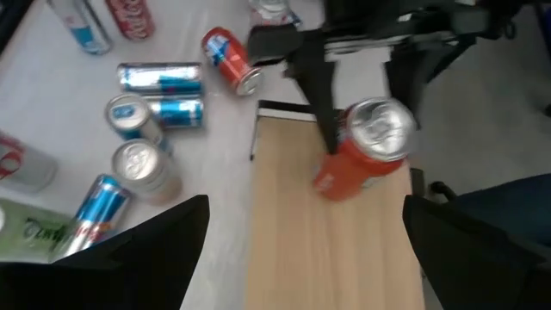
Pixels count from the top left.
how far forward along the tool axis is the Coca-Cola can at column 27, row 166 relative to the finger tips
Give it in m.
0.246 m

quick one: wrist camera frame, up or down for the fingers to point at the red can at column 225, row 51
Up

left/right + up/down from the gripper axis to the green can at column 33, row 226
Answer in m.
Left 0.298 m, down 0.131 m

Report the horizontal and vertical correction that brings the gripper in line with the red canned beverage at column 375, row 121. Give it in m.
Right 0.064 m, up 0.009 m

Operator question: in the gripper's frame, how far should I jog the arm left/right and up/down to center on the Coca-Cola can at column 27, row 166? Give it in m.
Left 0.347 m, down 0.082 m

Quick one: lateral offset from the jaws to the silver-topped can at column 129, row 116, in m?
Left 0.192 m

